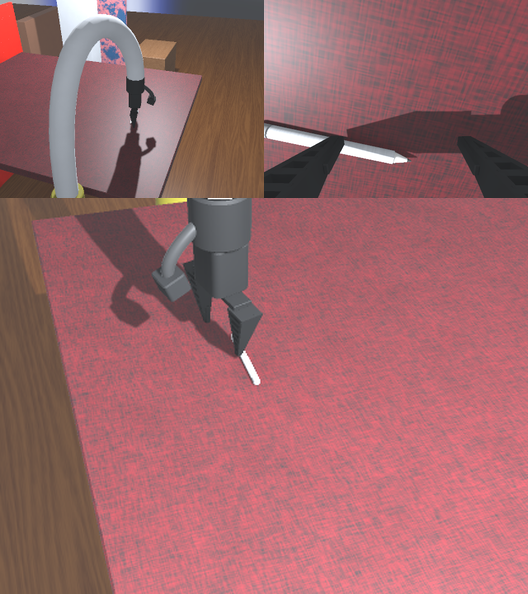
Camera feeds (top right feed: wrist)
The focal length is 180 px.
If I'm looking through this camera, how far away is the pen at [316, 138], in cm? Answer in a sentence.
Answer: From the viewpoint of this photo, the pen at [316, 138] is 10.4 cm away.
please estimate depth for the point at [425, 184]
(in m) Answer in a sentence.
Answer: The distance between the lens and the point at [425, 184] is 0.123 m.
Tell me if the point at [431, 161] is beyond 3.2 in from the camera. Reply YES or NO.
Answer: YES
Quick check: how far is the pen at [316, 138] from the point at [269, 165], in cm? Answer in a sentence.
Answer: The pen at [316, 138] and the point at [269, 165] are 4.5 cm apart.
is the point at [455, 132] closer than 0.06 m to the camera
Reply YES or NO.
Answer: NO
